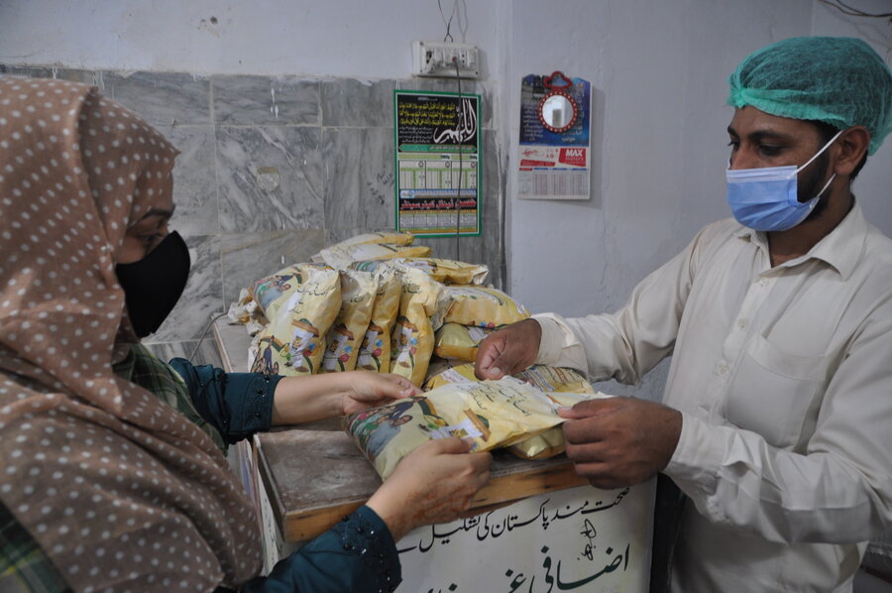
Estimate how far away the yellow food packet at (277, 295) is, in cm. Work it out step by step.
Opposite edges: (311, 265), (265, 319)
True size ~ 24.3 cm
Apparent size = sqrt((311 - 265)**2 + (319 - 265)**2) = 71 px
Focal length ~ 600 px
Distance from the camera = focal length * true size / apparent size = 600 * 24.3 / 71 = 205.4 cm
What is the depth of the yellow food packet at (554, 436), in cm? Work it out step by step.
Opposite edges: (509, 450), (609, 396)
True size ~ 19.9 cm
Apparent size = sqrt((609 - 509)**2 + (450 - 396)**2) = 114 px
Distance from the camera = focal length * true size / apparent size = 600 * 19.9 / 114 = 104.7 cm
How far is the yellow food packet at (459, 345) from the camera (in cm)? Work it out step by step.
Opposite edges: (439, 329), (487, 337)
True size ~ 13.9 cm
Apparent size = sqrt((487 - 439)**2 + (337 - 329)**2) = 49 px
Distance from the camera = focal length * true size / apparent size = 600 * 13.9 / 49 = 170.2 cm
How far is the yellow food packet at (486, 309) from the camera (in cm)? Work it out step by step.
Opposite edges: (448, 306), (529, 315)
True size ~ 25.3 cm
Apparent size = sqrt((529 - 448)**2 + (315 - 306)**2) = 81 px
Distance from the camera = focal length * true size / apparent size = 600 * 25.3 / 81 = 187.4 cm
